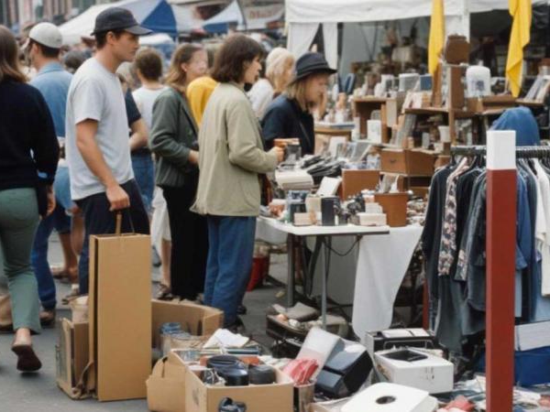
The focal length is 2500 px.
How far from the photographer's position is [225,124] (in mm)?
14384

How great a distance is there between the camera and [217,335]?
42.2 ft

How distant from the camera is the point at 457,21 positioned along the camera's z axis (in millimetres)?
23243

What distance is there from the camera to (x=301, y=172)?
16156mm

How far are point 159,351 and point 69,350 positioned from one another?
3.28ft

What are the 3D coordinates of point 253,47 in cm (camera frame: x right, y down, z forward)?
(-13, -94, 1473)

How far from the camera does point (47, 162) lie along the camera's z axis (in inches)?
534

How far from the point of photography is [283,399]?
36.5 feet

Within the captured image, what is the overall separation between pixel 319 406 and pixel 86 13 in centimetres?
4743

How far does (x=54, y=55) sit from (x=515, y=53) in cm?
493

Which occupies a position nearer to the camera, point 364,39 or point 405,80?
point 405,80

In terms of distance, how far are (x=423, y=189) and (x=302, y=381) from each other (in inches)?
354

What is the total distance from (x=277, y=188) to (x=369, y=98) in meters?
9.85

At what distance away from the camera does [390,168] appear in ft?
74.4

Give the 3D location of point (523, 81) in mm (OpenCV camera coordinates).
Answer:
(2698, -1346, 27082)

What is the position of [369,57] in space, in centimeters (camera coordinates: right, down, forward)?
(139, -218, 3653)

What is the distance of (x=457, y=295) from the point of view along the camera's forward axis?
13176mm

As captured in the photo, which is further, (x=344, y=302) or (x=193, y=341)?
(x=344, y=302)

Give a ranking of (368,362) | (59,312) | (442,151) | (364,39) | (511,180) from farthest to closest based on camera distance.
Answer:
(364,39)
(442,151)
(59,312)
(368,362)
(511,180)

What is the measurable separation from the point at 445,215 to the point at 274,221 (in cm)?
237

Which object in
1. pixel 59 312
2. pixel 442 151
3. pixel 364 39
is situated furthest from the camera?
pixel 364 39

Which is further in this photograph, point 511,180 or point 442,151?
point 442,151

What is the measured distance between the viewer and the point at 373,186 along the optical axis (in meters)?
16.1
